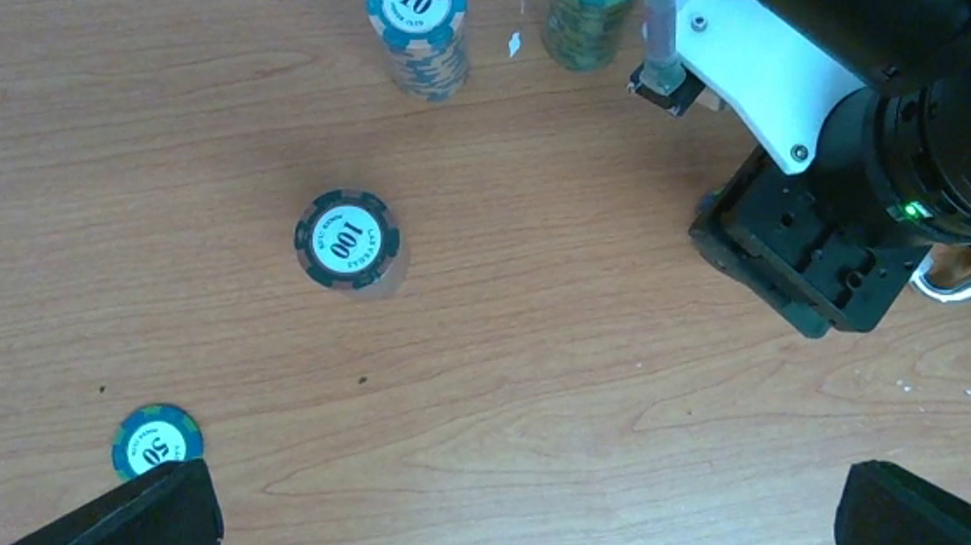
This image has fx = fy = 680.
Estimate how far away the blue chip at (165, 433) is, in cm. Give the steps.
Actual size ≈ 3.9 cm
Endpoints: (112, 450), (197, 424)
Apparent size = √((197 − 112)² + (450 − 424)²) = 89 px
Depth = focal length × actual size / apparent size = 680 × 3.9 / 89 = 29.8 cm
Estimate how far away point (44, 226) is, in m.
0.32
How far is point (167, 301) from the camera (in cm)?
31.7
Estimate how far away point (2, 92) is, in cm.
32.2
